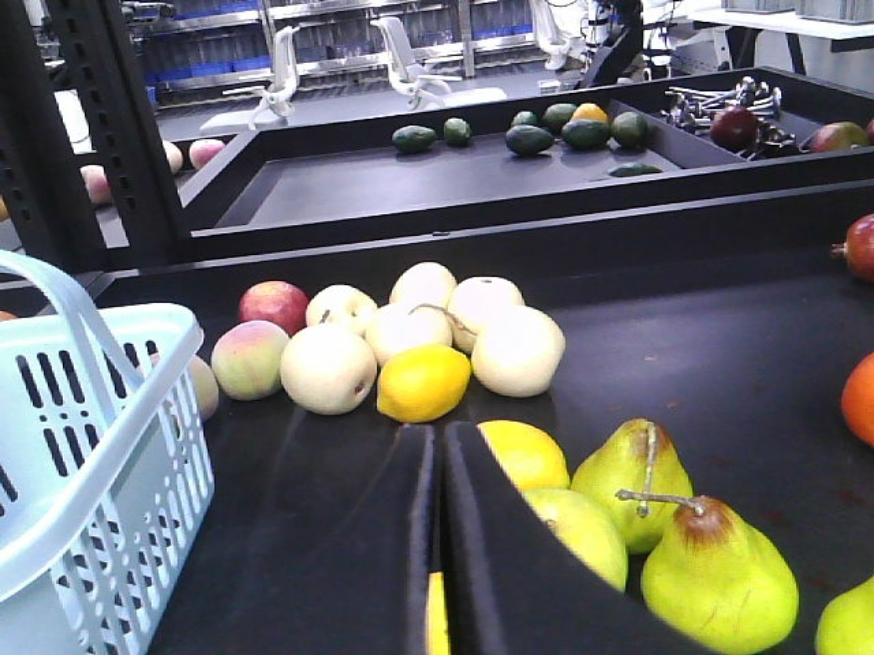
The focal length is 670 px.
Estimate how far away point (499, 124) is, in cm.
158.2
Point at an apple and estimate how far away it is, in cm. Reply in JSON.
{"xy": [329, 362], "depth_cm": 59.3}
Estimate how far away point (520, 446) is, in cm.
46.2
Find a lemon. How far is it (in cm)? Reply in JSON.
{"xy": [424, 381], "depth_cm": 57.1}
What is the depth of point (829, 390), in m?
0.568
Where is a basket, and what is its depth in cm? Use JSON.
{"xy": [107, 474], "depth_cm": 34.3}
